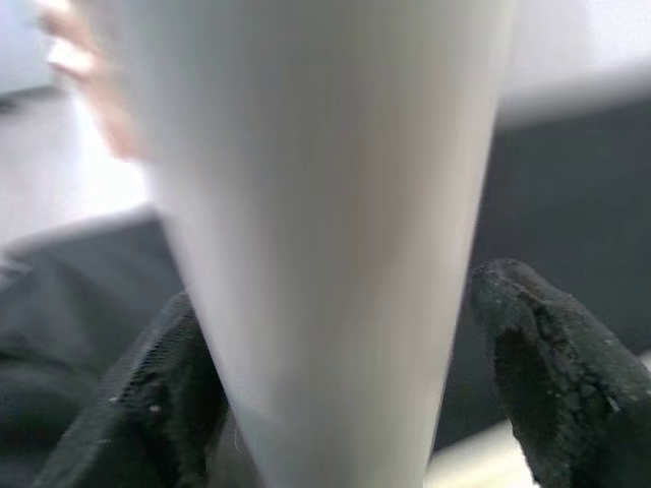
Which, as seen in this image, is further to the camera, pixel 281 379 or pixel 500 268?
pixel 500 268

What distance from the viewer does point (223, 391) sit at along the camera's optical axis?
7.0 centimetres

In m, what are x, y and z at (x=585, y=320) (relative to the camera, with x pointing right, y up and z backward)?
(0.042, -0.013, -0.067)

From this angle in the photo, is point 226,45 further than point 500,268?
No

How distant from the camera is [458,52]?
0.05 meters

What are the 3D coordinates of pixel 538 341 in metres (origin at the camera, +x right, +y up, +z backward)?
(0.035, -0.017, -0.068)

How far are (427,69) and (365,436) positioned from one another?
5.6cm

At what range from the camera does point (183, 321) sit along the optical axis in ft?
0.23

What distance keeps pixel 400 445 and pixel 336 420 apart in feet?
0.06

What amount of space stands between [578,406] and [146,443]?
6.4 centimetres

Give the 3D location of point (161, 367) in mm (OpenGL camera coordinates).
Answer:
(-25, -20, -63)

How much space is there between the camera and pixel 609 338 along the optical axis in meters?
0.06

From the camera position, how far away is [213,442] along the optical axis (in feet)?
0.23

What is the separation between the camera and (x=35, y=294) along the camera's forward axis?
0.33m

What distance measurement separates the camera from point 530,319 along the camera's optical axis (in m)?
0.07

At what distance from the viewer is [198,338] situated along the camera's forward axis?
6.7 cm

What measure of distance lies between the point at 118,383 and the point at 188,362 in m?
0.01

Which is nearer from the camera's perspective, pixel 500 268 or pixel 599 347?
pixel 599 347

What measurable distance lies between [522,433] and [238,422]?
0.05m

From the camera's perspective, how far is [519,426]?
0.241ft
